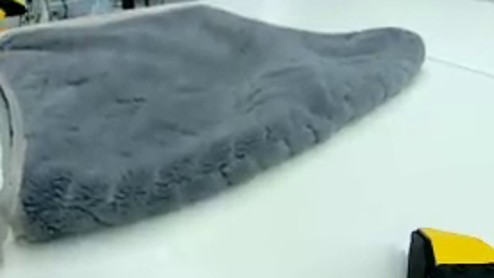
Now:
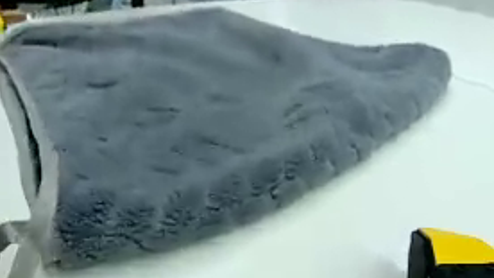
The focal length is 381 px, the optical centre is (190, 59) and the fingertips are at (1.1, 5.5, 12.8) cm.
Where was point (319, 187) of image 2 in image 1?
[273, 166]
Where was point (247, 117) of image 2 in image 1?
[208, 103]
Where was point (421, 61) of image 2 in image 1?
[393, 45]
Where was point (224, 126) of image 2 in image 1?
[186, 112]
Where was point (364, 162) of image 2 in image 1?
[322, 143]
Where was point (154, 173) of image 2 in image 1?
[115, 155]
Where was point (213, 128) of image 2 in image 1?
[176, 114]
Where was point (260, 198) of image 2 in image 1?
[209, 175]
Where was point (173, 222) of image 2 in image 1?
[124, 196]
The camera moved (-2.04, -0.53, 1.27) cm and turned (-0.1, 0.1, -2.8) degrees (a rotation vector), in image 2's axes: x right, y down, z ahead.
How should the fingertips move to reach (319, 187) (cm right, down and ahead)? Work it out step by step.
Match in image 1: (273, 166)
Lens distortion: too large to triangulate
Depth ≈ 16.4 cm
Right of the camera ≈ 6.0 cm
Down from the camera ≈ 6.0 cm
Offset = (right, down, depth) - fingertips = (6.0, 6.0, 16.4) - (1.1, 5.5, 12.8) = (4.9, 0.5, 3.6) cm
Would the fingertips close on that exact spot? no
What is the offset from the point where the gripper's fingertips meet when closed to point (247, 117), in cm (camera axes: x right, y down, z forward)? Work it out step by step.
Match in image 1: (208, 103)
Lens distortion: small
Corrected for the turn = (208, 103) rotated by (0.1, -0.1, 2.8) degrees = (205, 103)
Shift in x = 205 - 247 = -42 px
Pixels from centre = 205 - 190 = 15 px
Depth = (focal length × move right - pixels from centre × move ahead) / shift = (381 × (-2.04) - 15 × 1.27) / (-42) = (-777.24 - 19.05) / (-42) = -796.29 / (-42) = 19.0 cm
Right of the camera = (x - centre x) × depth / focal length = (247 - 190) × 19.0 / 381 = 2.8 cm
Down from the camera = (y - centre y) × depth / focal length = (117 - 59) × 19.0 / 381 = 2.9 cm
Offset = (right, down, depth) - fingertips = (2.8, 2.9, 19.0) - (1.1, 5.5, 12.8) = (1.7, -2.6, 6.2) cm
Would the fingertips close on that exact spot? no
